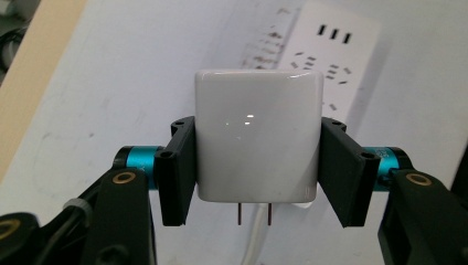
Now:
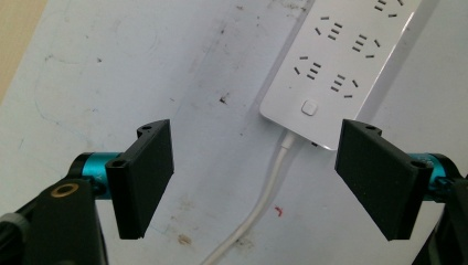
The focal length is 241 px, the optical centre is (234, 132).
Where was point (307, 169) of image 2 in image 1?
[286, 225]
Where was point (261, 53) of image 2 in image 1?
hidden
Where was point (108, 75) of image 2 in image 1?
[99, 148]
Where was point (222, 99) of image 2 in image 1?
hidden
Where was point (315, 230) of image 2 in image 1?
out of view
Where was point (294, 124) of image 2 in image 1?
hidden
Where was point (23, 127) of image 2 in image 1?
[21, 201]
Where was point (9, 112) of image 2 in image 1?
[9, 188]
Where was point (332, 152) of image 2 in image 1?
[306, 209]
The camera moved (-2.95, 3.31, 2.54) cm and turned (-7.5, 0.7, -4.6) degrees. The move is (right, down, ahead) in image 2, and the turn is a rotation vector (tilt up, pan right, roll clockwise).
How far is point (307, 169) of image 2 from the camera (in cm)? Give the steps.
Match in image 1: (286, 225)
Lens distortion: small
Corrected for the turn = (286, 225) rotated by (7.5, -0.7, 4.6) degrees = (275, 194)
Parallax in x = 275 − 307 = -32 px
Pixels from centre = 275 − 234 = 41 px
Depth = (focal length × move right − pixels from centre × move ahead) / parallax = (241 × (-2.95) − 41 × 2.54) / (-32) = (-710.95 − 104.14) / (-32) = -815.09 / (-32) = 25.5 cm
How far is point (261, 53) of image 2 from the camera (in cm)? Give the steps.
Match in image 1: hidden, so can't triangulate
Depth by eye ≈ 26.0 cm
